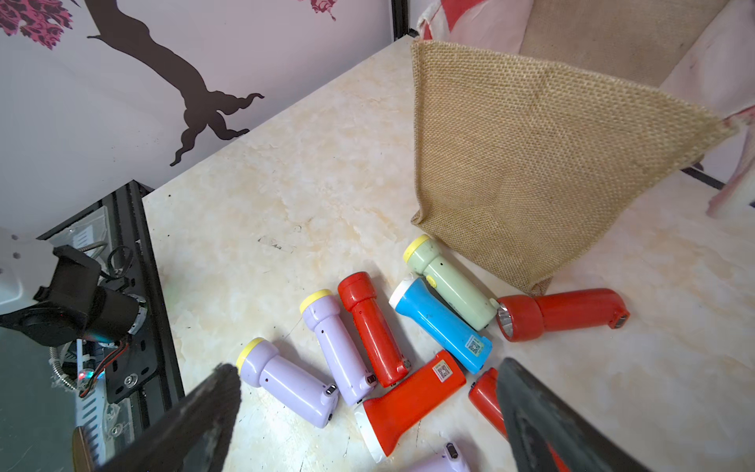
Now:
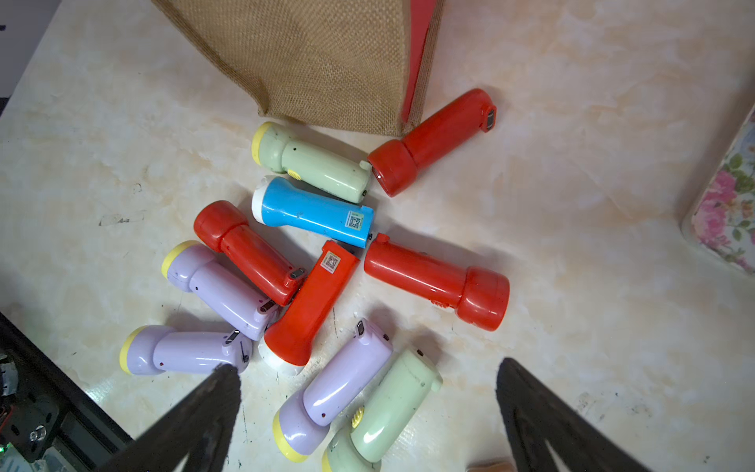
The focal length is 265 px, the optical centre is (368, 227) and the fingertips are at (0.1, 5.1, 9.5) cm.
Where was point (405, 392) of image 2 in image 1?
out of view
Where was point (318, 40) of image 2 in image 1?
[503, 210]
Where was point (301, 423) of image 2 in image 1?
out of view
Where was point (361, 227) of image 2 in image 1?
[479, 355]
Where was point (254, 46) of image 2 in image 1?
[453, 192]
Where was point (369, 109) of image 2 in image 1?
[508, 261]
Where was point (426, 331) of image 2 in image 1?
out of view
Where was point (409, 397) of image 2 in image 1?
out of view
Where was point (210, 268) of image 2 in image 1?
[337, 321]
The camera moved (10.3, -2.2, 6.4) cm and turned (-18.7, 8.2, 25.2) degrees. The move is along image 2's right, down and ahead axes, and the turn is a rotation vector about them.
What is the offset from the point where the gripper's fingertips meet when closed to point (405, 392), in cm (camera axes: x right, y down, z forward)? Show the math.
Same point in image 1: out of view, so can't triangulate
Depth ≈ 22.1 cm
Right of the camera ≈ 3.1 cm
Down from the camera ≈ 12.9 cm
From the fingertips = (right, down, depth) − fingertips = (3.1, 12.9, 22.1) − (0.1, 5.1, 9.5) = (3.0, 7.8, 12.6) cm
Between the fingers? no
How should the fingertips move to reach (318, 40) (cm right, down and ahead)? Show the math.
Same point in image 1: (503, 210)
Lens distortion: small
Corrected for the turn = (503, 210) rotated by (18.7, -8.2, -25.2) degrees = (431, 72)
Parallax in x = 431 − 318 = 113 px
Pixels from centre = 431 − 368 = 63 px
Depth = (focal length × move right − pixels from centre × move ahead) / parallax = (265 × 10.3 − 63 × 6.4) / 113 = (2729.5 − 403.2) / 113 = 2326.3 / 113 = 20.6 cm
Right of the camera ≈ -3.9 cm
Down from the camera ≈ -13.5 cm
From the fingertips = (right, down, depth) − fingertips = (-3.9, -13.5, 20.6) − (0.1, 5.1, 9.5) = (-4.0, -18.6, 11.1) cm
Between the fingers? no
